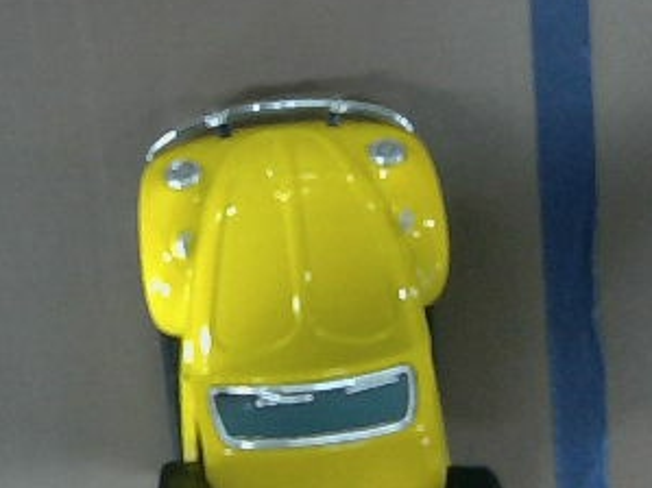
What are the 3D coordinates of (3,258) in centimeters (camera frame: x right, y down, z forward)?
(-5.5, 0.3, 16.9)

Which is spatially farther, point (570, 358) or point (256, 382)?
point (570, 358)

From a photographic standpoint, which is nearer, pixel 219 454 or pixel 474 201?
pixel 219 454

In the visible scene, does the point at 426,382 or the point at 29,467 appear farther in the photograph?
the point at 29,467

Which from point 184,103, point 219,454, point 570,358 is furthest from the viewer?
point 570,358

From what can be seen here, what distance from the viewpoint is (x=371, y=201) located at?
15.2 cm

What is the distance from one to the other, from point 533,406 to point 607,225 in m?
0.035

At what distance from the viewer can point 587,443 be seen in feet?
0.628

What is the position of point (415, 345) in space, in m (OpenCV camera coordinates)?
(0.013, 0.015, 0.151)

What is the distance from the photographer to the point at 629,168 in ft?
0.590

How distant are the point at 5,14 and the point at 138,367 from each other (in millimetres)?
64

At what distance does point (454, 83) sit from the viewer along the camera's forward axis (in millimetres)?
172

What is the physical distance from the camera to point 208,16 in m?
0.164

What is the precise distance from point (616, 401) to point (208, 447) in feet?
0.269

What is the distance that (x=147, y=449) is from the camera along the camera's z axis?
0.593 feet

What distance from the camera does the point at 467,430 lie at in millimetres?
188

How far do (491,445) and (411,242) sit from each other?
0.170ft

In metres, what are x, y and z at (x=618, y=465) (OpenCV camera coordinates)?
(0.053, 0.040, 0.193)

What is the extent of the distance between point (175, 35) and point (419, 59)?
0.041m

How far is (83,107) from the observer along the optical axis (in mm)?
165

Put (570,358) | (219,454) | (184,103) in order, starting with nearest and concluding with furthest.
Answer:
(219,454)
(184,103)
(570,358)

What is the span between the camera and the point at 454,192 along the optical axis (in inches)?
6.95

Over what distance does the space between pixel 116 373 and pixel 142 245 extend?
3.2 centimetres
